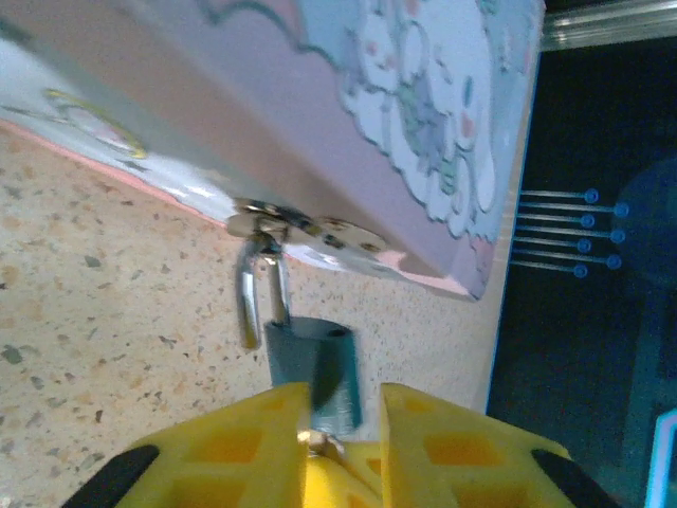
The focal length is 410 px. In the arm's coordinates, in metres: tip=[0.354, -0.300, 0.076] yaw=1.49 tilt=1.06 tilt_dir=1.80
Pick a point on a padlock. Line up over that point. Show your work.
Padlock: at (311, 349)
Where the gripper would land: (334, 401)
Gap right in the picture ≈ -0.002 m
Gap up in the picture ≈ 0.013 m
Picture right, in the arm's axes = (cos(yaw), sin(yaw)) = (cos(1.49), sin(1.49)) = (0.081, 0.997)
Picture up, in the arm's axes = (-sin(yaw), cos(yaw)) = (-0.997, 0.081)
Move = gap right × picture right + gap up × picture up = -0.002 × (0.081, 0.997) + 0.013 × (-0.997, 0.081) = (-0.013, -0.001) m
Goal = tip + move = (0.354, -0.300) + (-0.013, -0.001) = (0.341, -0.301) m
Length of the move = √((-0.013)² + (-0.001)²) = 0.013 m
Lined up before moving (within 0.02 m)? 0.013 < 0.02, so yes
